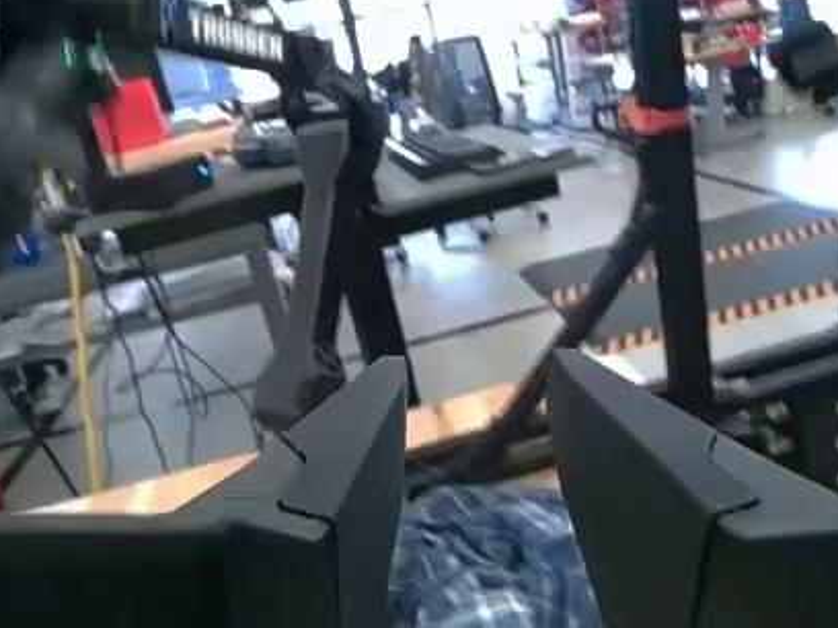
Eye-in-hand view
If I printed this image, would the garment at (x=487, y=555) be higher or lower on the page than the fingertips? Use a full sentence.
The garment at (x=487, y=555) is lower in the image.
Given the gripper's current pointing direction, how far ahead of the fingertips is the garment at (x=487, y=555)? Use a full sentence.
Moving straight along its axis, the tool tip reaches the level of the garment at (x=487, y=555) after 24.3 centimeters.
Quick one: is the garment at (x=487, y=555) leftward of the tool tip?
No.
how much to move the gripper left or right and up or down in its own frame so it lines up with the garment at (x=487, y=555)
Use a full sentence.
The gripper should go 2.9 centimeters to the right and 26.7 centimeters down.
